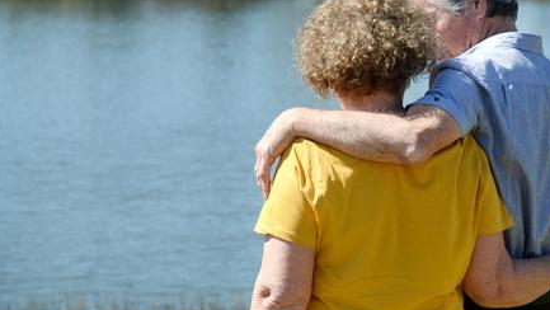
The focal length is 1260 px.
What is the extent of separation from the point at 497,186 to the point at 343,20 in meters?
0.46

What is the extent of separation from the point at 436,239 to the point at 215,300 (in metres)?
7.24

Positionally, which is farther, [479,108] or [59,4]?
[59,4]

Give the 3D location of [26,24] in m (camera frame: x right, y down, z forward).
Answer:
(-6.68, -3.49, 33.87)

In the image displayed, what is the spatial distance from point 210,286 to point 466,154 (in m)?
8.31

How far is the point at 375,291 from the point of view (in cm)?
216

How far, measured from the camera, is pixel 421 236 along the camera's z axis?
216 cm

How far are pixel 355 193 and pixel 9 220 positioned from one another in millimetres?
11013

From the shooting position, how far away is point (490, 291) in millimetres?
2331

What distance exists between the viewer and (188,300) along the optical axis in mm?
9810

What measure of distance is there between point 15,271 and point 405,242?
9.31m

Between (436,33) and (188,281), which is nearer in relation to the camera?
(436,33)

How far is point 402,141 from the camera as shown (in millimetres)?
2095

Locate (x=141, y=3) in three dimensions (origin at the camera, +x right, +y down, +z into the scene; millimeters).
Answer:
(-4658, -5302, 44026)

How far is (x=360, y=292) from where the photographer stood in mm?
2166

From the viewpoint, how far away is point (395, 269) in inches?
85.1

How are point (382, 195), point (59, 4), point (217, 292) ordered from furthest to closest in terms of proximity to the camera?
point (59, 4), point (217, 292), point (382, 195)

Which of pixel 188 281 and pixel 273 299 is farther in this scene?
pixel 188 281

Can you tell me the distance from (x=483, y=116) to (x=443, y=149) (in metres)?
0.17

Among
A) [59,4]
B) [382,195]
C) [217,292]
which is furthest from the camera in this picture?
[59,4]

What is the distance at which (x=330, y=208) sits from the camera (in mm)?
2101

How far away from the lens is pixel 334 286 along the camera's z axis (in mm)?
2172

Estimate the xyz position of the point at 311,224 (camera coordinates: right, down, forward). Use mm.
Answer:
(62, 116, 2113)
